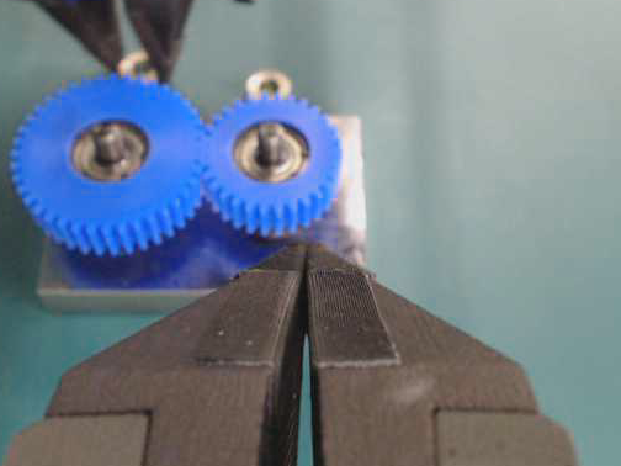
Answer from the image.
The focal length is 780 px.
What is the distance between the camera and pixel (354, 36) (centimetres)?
Roughly 47.1 centimetres.
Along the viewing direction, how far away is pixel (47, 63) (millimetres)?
Roughly 455 millimetres.
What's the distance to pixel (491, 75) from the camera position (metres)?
Roughly 0.458 metres.
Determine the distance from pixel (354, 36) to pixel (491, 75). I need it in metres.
Roughly 0.085 metres.
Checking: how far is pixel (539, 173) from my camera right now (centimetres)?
Roughly 42.5 centimetres.
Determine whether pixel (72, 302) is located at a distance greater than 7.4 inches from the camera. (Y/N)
Y.
